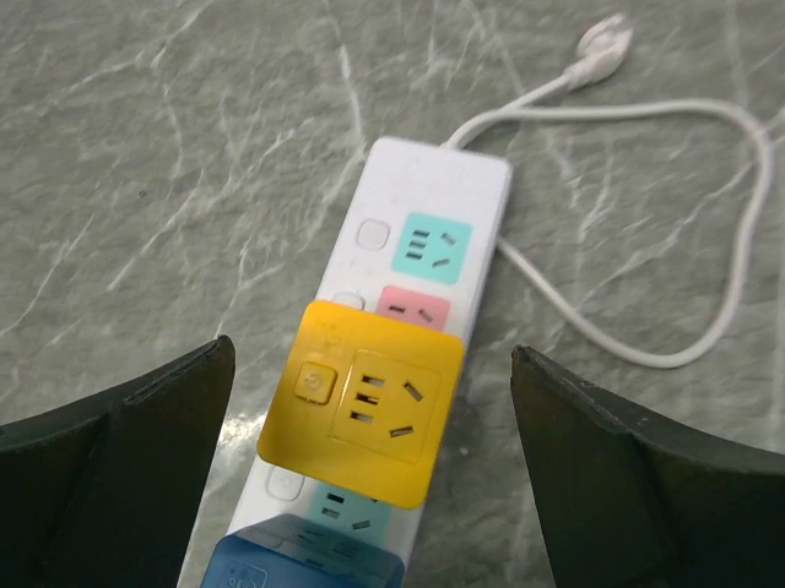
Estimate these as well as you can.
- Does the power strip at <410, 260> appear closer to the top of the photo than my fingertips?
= yes
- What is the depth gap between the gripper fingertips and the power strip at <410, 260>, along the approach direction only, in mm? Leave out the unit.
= 86
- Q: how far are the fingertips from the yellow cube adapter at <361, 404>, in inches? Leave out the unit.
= 1
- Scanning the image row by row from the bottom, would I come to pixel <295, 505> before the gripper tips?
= yes
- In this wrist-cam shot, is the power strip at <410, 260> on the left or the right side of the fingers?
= right
